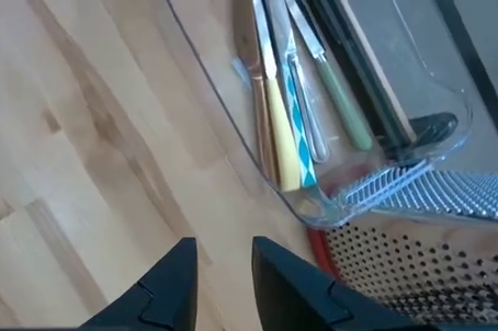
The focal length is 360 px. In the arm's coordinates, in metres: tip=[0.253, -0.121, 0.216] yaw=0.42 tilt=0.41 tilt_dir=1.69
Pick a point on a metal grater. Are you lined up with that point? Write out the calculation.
Metal grater: at (440, 235)
Going straight down, the gripper lands at: (175, 223)
Gap right in the picture: about 0.150 m
Gap up in the picture: about -0.001 m
Picture right, in the arm's axes = (cos(yaw), sin(yaw)) = (cos(0.42), sin(0.42)) = (0.913, 0.408)
Picture up, in the arm's axes = (-sin(yaw), cos(yaw)) = (-0.408, 0.913)
Move = gap right * picture right + gap up * picture up = 0.150 * (0.913, 0.408) + (-0.001) * (-0.408, 0.913) = (0.137, 0.060) m
Target = tip + move = (0.253, -0.121) + (0.137, 0.060) = (0.390, -0.061) m
Distance to move = sqrt(0.137^2 + 0.060^2) = 0.150 m
Lined up (within 0.02 m)? 0.150 >= 0.02, so no
